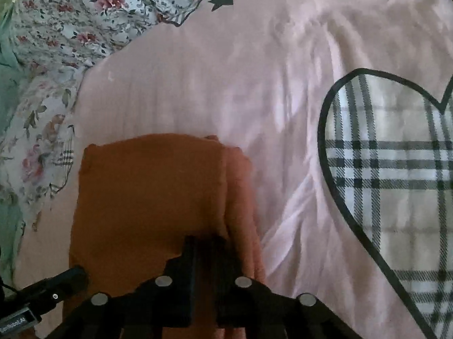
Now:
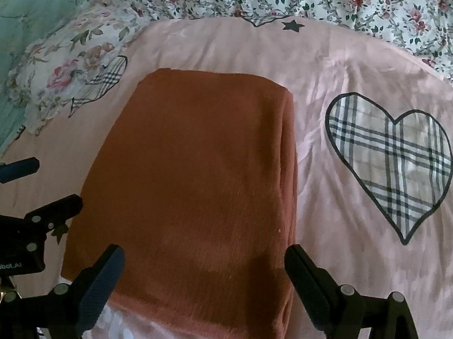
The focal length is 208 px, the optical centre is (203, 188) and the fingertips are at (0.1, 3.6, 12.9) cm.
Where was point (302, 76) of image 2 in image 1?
[258, 79]
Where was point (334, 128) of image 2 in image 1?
[338, 165]
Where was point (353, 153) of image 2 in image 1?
[381, 213]
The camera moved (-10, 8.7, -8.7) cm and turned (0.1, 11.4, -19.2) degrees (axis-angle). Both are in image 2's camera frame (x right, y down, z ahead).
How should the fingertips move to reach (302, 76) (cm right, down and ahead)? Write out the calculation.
Same point in image 1: (258, 79)
Lens distortion: too large to triangulate
Depth by eye ≈ 24.0 cm
Right of the camera ≈ 14.0 cm
Down from the camera ≈ -16.0 cm
Offset = (right, down, depth) − fingertips = (14.0, -16.0, 24.0) − (0.1, 3.6, 12.9) = (13.9, -19.6, 11.1) cm
Between the fingers? no
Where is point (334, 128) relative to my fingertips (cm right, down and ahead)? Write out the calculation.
Same point in image 1: (338, 165)
Lens distortion: too large to triangulate
Depth by eye ≈ 21.5 cm
Right of the camera ≈ 16.3 cm
Down from the camera ≈ -7.5 cm
Offset = (right, down, depth) − fingertips = (16.3, -7.5, 21.5) − (0.1, 3.6, 12.9) = (16.2, -11.1, 8.6) cm
Between the fingers? no
